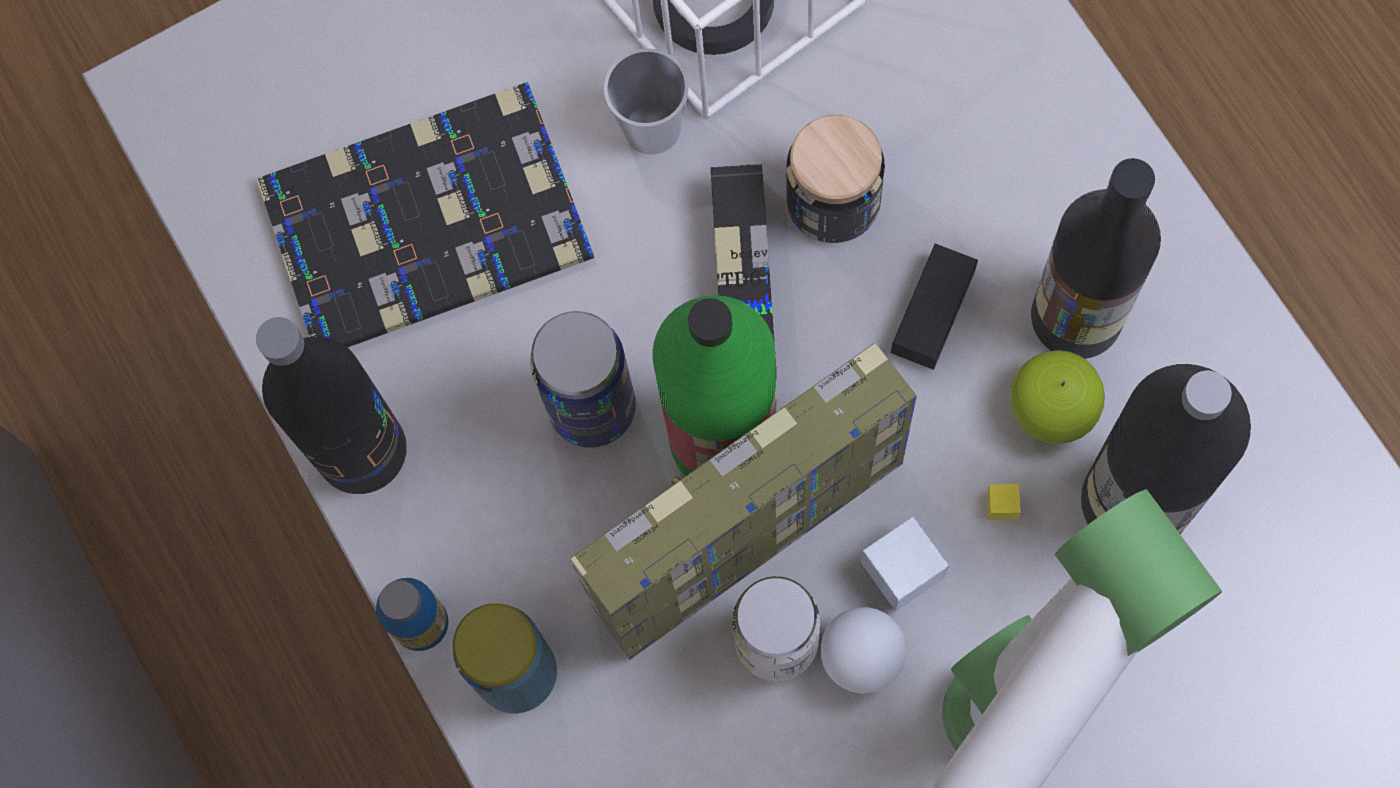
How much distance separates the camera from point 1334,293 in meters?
2.508

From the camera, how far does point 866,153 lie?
1711mm

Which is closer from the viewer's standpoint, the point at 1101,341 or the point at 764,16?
the point at 1101,341

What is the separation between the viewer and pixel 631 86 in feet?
5.910

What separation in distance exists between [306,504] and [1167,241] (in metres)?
1.128

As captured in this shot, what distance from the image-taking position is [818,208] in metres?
1.722

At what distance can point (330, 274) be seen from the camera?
5.887ft

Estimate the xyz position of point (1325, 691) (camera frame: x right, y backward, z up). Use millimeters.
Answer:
(490, -1677, -233)

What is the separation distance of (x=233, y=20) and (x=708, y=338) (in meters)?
0.662

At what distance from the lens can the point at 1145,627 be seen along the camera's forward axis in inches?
49.65

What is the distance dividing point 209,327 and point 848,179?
110.3 cm

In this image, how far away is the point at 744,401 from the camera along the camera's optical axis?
1.517m

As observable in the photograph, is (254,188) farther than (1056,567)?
Yes

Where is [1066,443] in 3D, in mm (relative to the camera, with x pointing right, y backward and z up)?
(298, -1741, -40)

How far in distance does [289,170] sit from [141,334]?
0.804 metres

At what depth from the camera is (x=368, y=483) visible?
67.98 inches
